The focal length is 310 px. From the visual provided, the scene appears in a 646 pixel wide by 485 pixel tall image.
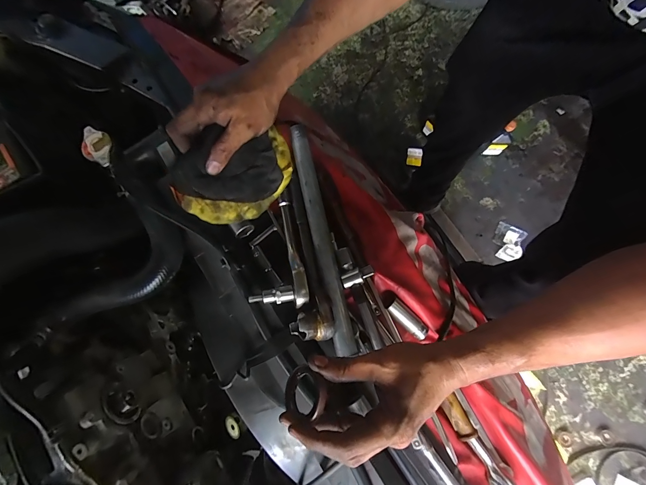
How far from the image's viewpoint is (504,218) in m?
1.461

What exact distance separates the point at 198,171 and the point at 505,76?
52.1 cm

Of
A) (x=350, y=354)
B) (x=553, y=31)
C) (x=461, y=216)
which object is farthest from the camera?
(x=461, y=216)

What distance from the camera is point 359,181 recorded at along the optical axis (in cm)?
58.6

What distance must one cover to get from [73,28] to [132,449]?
2.148 ft

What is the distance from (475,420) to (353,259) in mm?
267

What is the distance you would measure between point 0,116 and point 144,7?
1.162 meters

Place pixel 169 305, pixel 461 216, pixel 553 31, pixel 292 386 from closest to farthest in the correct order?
pixel 292 386
pixel 553 31
pixel 169 305
pixel 461 216

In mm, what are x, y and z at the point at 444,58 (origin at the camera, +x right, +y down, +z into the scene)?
(671, -1015, 1700)

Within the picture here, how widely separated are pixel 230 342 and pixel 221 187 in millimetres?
198

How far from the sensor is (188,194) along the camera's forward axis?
0.364 m

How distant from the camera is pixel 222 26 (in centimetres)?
181.0

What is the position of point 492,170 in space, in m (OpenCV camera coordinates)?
(0.829, -0.352, 1.504)

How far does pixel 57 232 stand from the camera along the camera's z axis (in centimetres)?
41.9

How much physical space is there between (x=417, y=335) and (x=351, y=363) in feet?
0.556

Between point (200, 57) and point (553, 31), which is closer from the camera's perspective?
point (553, 31)

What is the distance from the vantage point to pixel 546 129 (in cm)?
152.5

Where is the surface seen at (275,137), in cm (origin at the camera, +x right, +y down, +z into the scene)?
(-6.1, -13.5, 39.6)

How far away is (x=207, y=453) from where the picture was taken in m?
0.450

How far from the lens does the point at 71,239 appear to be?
1.419ft

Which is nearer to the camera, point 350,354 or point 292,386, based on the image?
point 292,386

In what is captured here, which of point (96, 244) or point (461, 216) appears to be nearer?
point (96, 244)

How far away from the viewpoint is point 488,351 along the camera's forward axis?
0.284m
